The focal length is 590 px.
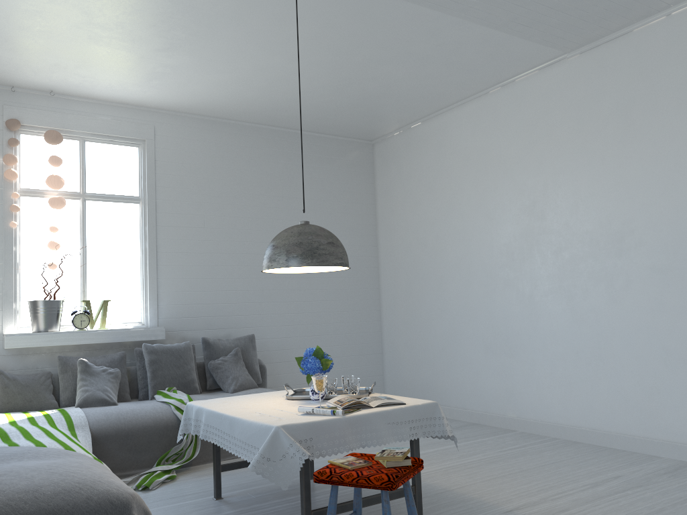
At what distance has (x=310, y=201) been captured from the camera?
25.5ft

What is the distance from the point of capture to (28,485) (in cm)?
282

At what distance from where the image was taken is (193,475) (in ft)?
16.1

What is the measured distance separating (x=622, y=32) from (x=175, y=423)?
5205mm

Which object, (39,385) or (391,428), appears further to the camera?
(39,385)

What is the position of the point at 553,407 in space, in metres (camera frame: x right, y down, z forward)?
(2.05, 1.36, 5.82)

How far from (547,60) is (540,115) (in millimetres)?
517

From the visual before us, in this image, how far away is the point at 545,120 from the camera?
19.4 feet

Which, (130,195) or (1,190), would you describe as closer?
(1,190)

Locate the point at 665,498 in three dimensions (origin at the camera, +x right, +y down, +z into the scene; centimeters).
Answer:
(209, 150, 387)

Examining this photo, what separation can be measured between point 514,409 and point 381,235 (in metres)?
3.04

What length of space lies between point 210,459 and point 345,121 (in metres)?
4.30

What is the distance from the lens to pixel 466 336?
6.82m

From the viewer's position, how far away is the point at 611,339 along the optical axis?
5314 millimetres

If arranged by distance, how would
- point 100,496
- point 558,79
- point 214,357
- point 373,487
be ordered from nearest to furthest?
point 373,487 → point 100,496 → point 558,79 → point 214,357

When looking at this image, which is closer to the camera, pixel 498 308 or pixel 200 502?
pixel 200 502

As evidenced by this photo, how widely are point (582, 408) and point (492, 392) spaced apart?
1.10m

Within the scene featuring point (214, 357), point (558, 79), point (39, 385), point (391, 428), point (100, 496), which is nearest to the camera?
point (100, 496)

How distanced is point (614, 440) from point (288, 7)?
458 centimetres

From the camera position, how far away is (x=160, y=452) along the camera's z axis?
16.7ft

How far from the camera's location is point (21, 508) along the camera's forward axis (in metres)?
2.68

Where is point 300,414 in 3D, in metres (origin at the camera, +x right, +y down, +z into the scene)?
(-0.25, 0.86, 3.49)

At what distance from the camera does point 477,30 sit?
16.9 ft
